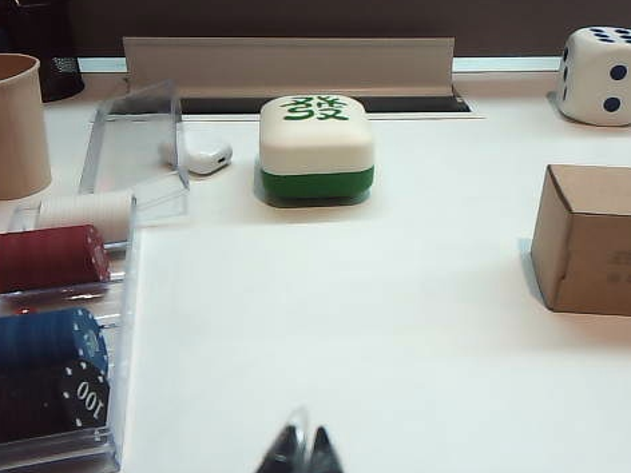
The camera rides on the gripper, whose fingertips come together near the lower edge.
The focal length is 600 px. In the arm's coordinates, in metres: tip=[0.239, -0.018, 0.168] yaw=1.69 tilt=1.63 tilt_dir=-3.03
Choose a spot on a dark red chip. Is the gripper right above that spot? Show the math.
Dark red chip: pixel (36, 259)
Spot straight below the gripper: below the picture
Error right in the picture ≈ -0.171 m
Error up in the picture ≈ 0.218 m
Picture right, in the arm's axes = (cos(yaw), sin(yaw)) = (cos(1.69), sin(1.69)) = (-0.119, 0.993)
Picture up, in the arm's axes = (-sin(yaw), cos(yaw)) = (-0.993, -0.119)
Move = error right × picture right + error up × picture up = -0.171 × (-0.119, 0.993) + 0.218 × (-0.993, -0.119) = (-0.196, -0.196) m
Goal = tip + move = (0.239, -0.018) + (-0.196, -0.196) = (0.043, -0.214) m
Length of the move = √((-0.196)² + (-0.196)²) = 0.277 m
Lined up (within 0.02 m)? 0.277 ≥ 0.02, so no
